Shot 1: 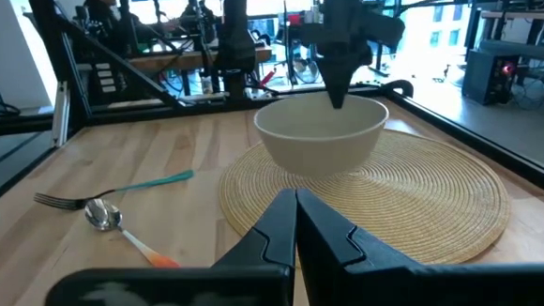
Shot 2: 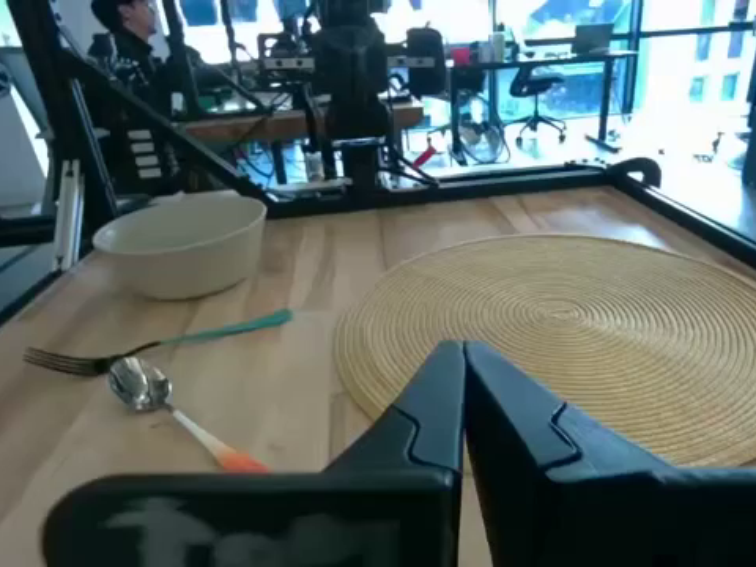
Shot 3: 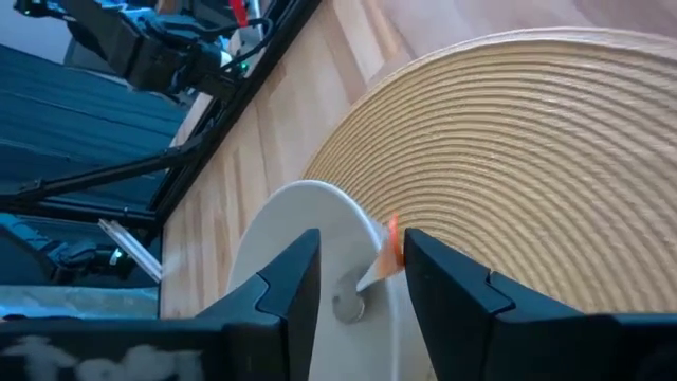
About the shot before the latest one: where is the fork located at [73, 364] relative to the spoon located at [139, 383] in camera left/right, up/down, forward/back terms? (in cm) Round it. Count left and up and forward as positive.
(8, 0, 5)
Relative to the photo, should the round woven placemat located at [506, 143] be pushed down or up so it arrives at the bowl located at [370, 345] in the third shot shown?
down
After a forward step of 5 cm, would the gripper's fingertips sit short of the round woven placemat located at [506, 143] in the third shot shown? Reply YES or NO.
YES.
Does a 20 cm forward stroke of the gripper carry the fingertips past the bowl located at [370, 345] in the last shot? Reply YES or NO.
YES.
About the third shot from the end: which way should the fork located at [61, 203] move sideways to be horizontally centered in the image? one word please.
right
